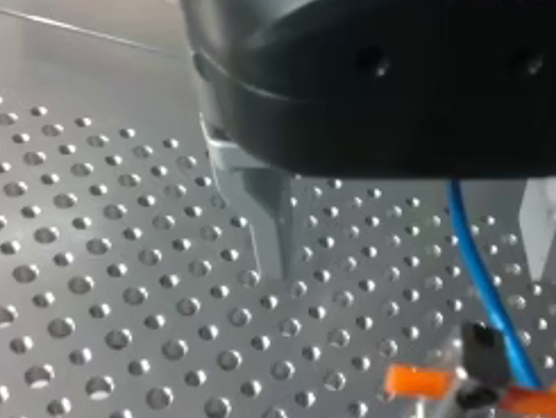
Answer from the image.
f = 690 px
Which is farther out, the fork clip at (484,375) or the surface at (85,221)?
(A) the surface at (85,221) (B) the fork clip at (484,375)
(A)

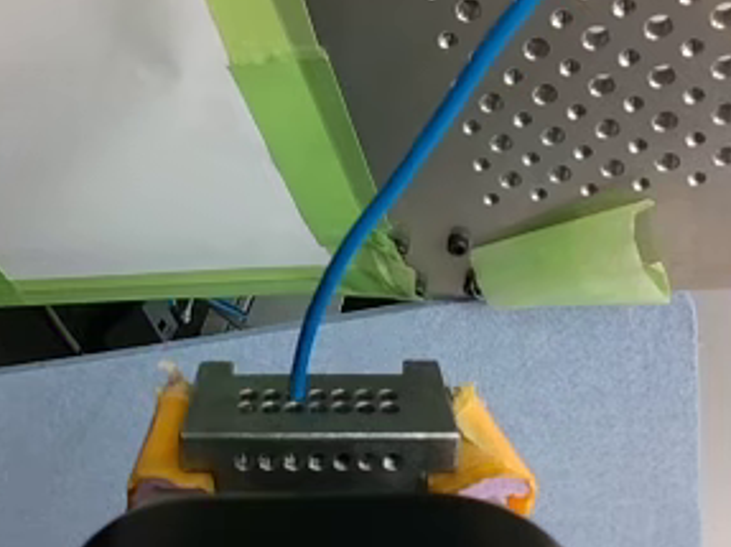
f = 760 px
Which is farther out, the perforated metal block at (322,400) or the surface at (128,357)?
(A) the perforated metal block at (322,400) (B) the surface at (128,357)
(B)

